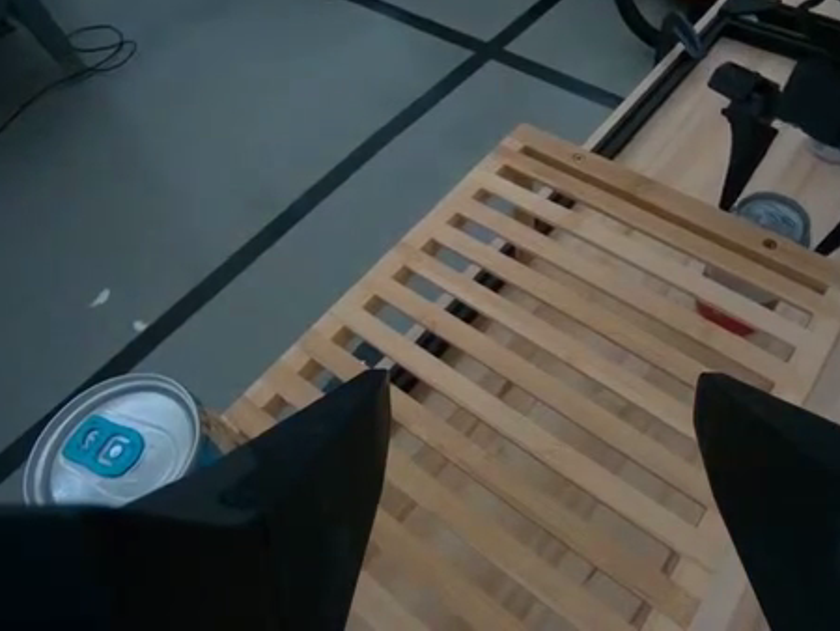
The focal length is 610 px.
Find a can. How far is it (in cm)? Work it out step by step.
Position in the image: (118, 445)
Opposite edges: (38, 439), (202, 439)
Apparent size = 202 − 38 = 164 px
Physical size ≈ 5.1 cm
Depth = focal length × physical size ÷ apparent size = 610 × 5.1 ÷ 164 = 19.0 cm
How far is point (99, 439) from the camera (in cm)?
18.4
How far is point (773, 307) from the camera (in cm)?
36.9
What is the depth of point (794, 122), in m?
0.409
